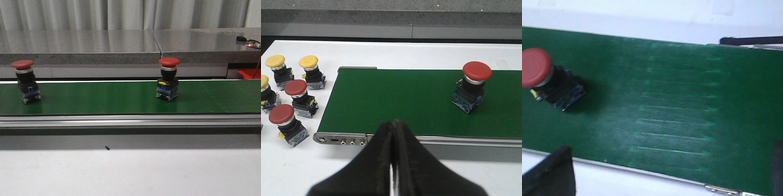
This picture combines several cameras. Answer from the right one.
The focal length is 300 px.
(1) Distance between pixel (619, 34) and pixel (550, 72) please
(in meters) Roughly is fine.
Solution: approx. 0.18 meters
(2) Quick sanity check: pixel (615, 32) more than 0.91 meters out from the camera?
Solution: no
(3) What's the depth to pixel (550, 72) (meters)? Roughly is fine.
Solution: approx. 0.27 meters
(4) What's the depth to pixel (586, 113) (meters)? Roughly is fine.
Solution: approx. 0.32 meters
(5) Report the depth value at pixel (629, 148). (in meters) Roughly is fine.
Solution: approx. 0.30 meters
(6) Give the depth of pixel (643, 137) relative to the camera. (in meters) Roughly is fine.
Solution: approx. 0.30 meters
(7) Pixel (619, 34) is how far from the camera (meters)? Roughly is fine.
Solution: approx. 0.43 meters
